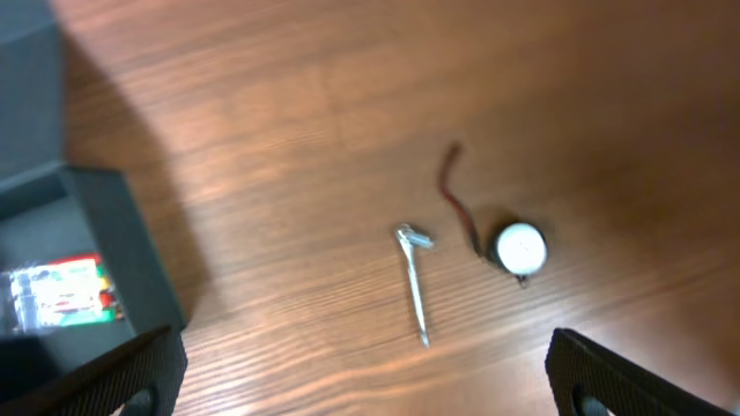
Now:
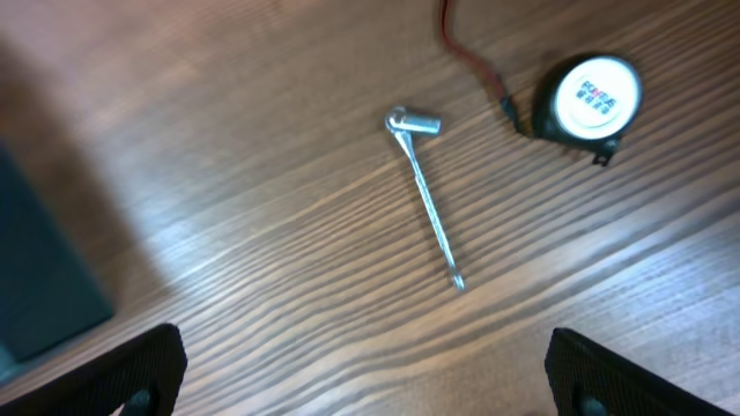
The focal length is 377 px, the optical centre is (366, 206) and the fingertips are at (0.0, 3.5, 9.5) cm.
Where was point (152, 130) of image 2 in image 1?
[241, 206]
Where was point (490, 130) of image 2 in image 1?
[461, 250]
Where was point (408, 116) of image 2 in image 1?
[412, 233]
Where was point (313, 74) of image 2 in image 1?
[357, 192]
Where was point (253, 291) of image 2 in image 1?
[289, 326]
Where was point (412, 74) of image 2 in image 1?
[419, 205]
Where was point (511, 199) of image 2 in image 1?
[467, 295]
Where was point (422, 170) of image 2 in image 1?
[414, 266]
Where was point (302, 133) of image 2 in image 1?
[341, 228]
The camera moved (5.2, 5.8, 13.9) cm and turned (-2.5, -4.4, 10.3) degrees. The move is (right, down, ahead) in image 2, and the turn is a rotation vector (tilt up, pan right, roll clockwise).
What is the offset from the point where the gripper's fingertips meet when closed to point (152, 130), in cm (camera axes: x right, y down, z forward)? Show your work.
Match in image 1: (241, 206)
Lens distortion: small
With the camera's turn undone = (241, 206) rotated by (2.5, 4.4, -10.3) degrees = (273, 209)
Disparity in x = 273 - 152 = 121 px
Pixels from centre = 273 - 366 = -93 px
Depth = (focal length * move right - pixels from centre * move ahead) / disparity = (377 * 5.2 - (-93) * 13.9) / 121 = (1960.4 - (-1292.7)) / 121 = 3253.1 / 121 = 26.9 cm
Right of the camera ~ -15.5 cm
Down from the camera ~ -5.6 cm
From the fingertips = (right, down, depth) - fingertips = (-15.5, -5.6, 26.9) - (0.0, 3.5, 9.5) = (-15.5, -9.1, 17.4) cm
If I closed now, would that point be between the fingertips? no
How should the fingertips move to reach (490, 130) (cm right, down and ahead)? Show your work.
Match in image 1: (461, 250)
Lens distortion: small
With the camera's turn undone = (461, 250) rotated by (2.5, 4.4, -10.3) degrees = (497, 214)
Disparity in y = 214 - 130 = 84 px
Pixels from centre = 214 - 206 = 8 px
Depth = (focal length * move down - pixels from centre * move ahead) / disparity = (377 * 5.8 - 8 * 13.9) / 84 = (2186.6 - 111.2) / 84 = 2075.4 / 84 = 24.7 cm
Right of the camera = (x - centre x) * depth / focal length = (490 - 366) * 24.7 / 377 = 8.1 cm
Down from the camera = (y - centre y) * depth / focal length = (130 - 206) * 24.7 / 377 = -5.0 cm
From the fingertips = (right, down, depth) - fingertips = (8.1, -5.0, 24.7) - (0.0, 3.5, 9.5) = (8.1, -8.5, 15.2) cm
If I closed now, would that point be between the fingertips? no
